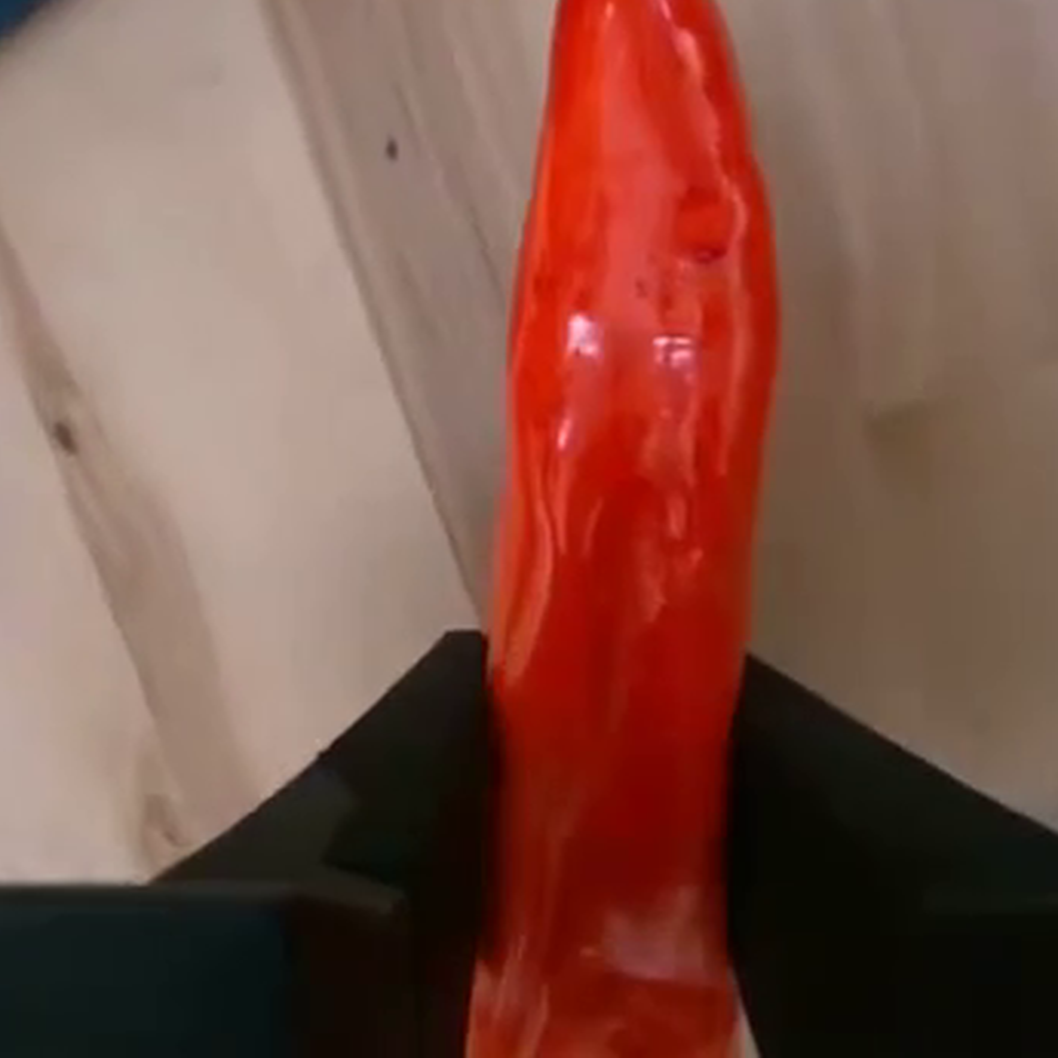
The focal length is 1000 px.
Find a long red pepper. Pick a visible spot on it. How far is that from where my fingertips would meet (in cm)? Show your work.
Where the fingertips would meet: at (581, 688), depth ≈ 11.0 cm
Long red pepper: at (636, 354), depth ≈ 8.0 cm
Forward = object depth − fingertip depth = 8.0 − 11.0 = -3.0 cm
Right of the fingertips ≈ 0.2 cm
Down from the fingertips ≈ -3.2 cm
Distance = √(forward² + right² + down²) = √((-3.0)² + 0.2² + (-3.2)²) = 4.4 cm
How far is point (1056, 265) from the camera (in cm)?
9.3
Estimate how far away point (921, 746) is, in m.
0.103
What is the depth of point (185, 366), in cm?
12.0
